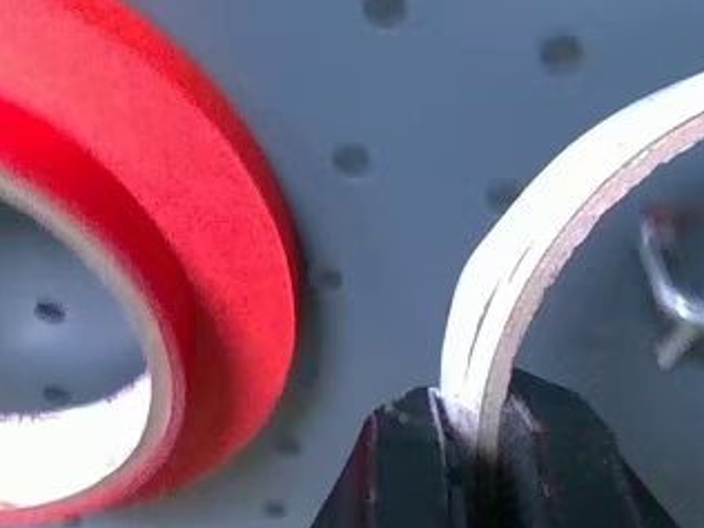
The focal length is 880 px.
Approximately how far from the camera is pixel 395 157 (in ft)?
0.433

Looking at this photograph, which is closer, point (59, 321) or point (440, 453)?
point (440, 453)

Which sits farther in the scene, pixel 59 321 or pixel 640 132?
pixel 59 321

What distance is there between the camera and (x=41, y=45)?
116mm

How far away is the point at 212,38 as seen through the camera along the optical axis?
0.124 m

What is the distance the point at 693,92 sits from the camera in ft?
0.265

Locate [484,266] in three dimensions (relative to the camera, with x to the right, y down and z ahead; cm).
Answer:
(1.3, 0.0, 8.8)

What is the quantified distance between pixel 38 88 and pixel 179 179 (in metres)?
0.021

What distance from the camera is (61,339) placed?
15.8 centimetres

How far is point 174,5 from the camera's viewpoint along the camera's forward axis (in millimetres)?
122

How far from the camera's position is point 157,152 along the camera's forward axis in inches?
4.82

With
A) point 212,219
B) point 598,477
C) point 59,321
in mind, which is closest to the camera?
point 598,477

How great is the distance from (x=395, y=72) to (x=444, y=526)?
7.5 cm

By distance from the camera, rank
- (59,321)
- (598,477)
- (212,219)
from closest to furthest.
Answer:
(598,477) → (212,219) → (59,321)

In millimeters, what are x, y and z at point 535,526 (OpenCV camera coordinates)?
(15, 21, 68)

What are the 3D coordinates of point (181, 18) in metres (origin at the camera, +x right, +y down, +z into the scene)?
(-0.023, -0.033, 0.123)

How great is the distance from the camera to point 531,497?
0.234 feet

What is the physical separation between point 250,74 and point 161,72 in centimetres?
1.3

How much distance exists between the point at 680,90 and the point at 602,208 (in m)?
0.014

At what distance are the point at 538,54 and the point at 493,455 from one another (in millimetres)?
64

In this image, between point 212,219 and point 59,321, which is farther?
point 59,321

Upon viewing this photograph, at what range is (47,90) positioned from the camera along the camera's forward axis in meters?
0.119
